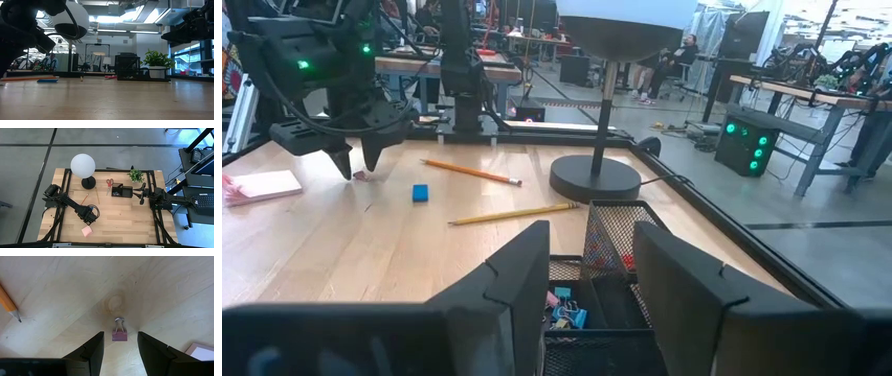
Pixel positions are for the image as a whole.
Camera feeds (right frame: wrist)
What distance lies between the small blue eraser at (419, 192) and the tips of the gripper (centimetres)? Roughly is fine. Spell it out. forty-two centimetres
